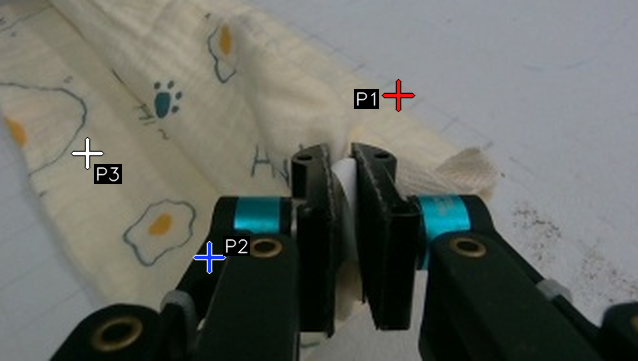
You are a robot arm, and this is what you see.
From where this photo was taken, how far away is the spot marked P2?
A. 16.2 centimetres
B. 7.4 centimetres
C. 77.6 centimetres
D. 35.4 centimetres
B.
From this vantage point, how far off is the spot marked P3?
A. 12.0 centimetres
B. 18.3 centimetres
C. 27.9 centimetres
B.
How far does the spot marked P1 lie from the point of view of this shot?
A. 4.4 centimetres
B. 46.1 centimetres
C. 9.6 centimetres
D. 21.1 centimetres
D.
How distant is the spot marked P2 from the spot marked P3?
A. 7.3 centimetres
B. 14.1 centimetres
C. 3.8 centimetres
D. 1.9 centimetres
B.
